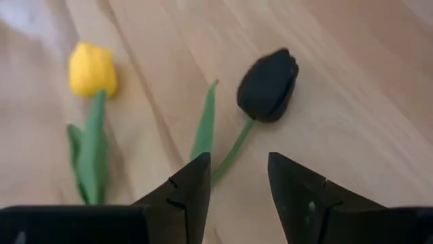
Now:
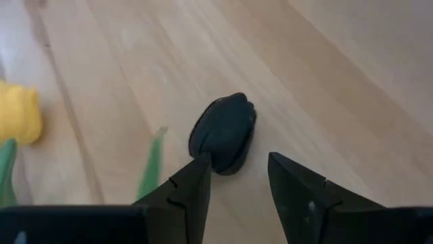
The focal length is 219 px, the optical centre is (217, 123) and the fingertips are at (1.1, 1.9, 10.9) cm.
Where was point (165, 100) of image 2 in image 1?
[218, 55]
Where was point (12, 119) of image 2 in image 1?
[98, 75]
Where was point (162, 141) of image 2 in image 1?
[214, 92]
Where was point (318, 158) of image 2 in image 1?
[369, 106]
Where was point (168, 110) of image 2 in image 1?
[221, 64]
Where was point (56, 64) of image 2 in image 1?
[121, 29]
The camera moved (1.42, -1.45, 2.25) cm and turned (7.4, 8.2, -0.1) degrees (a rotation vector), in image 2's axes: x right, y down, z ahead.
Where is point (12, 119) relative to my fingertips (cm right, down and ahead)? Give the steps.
Match in image 1: (98, 75)
Lens distortion: small
Corrected for the turn = (98, 75) rotated by (-7.4, -8.2, 0.1) degrees = (57, 101)
Disparity in x = 57 - 12 = 45 px
Pixels from centre = 57 - 217 = -160 px
Depth = (focal length * move right - pixels from centre * move ahead) / disparity = (219 * 1.42 - (-160) * 2.25) / 45 = (310.98 - (-360)) / 45 = 670.98 / 45 = 14.9 cm
Right of the camera ~ -14.1 cm
Down from the camera ~ -0.2 cm
From the fingertips = (right, down, depth) - fingertips = (-14.1, -0.2, 14.9) - (1.1, 1.9, 10.9) = (-15.2, -2.1, 4.0) cm
If I closed now, would that point be between the fingertips? no
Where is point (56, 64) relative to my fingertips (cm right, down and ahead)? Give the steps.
Match in image 1: (121, 29)
Lens distortion: small
Corrected for the turn = (121, 29) rotated by (-7.4, -8.2, 0.1) degrees = (87, 55)
Disparity in x = 87 - 56 = 31 px
Pixels from centre = 87 - 217 = -130 px
Depth = (focal length * move right - pixels from centre * move ahead) / disparity = (219 * 1.42 - (-130) * 2.25) / 31 = (310.98 - (-292.5)) / 31 = 603.48 / 31 = 19.5 cm
Right of the camera ~ -14.5 cm
Down from the camera ~ -5.3 cm
From the fingertips = (right, down, depth) - fingertips = (-14.5, -5.3, 19.5) - (1.1, 1.9, 10.9) = (-15.6, -7.2, 8.6) cm
If I closed now, would that point be between the fingertips? no
